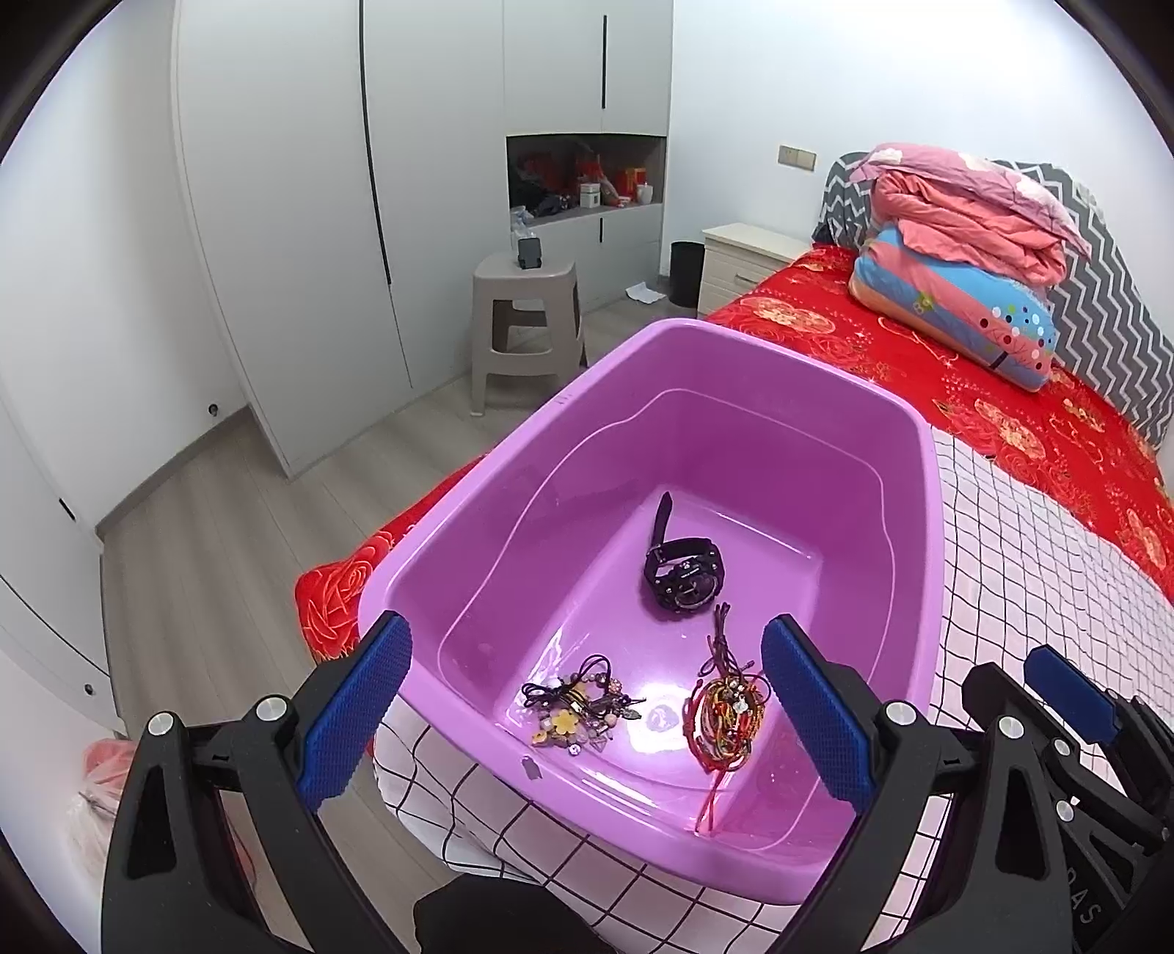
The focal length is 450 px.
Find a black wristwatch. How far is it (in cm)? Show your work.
Position in the image: (683, 577)
Endpoints: (647, 584), (700, 537)
Apparent size = √((700 - 647)² + (584 - 537)²) = 71 px
Physical size ≈ 6.1 cm
Depth = focal length · physical size / apparent size = 450 · 6.1 / 71 = 38.7 cm
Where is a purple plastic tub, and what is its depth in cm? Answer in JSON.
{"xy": [927, 514], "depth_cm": 21.6}
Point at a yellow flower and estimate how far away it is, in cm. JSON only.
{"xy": [563, 722], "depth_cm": 30.8}
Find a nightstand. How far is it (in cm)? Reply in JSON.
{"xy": [742, 257], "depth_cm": 155.2}
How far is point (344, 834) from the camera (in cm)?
59.1
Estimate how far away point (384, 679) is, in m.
0.090
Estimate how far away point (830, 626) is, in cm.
30.5
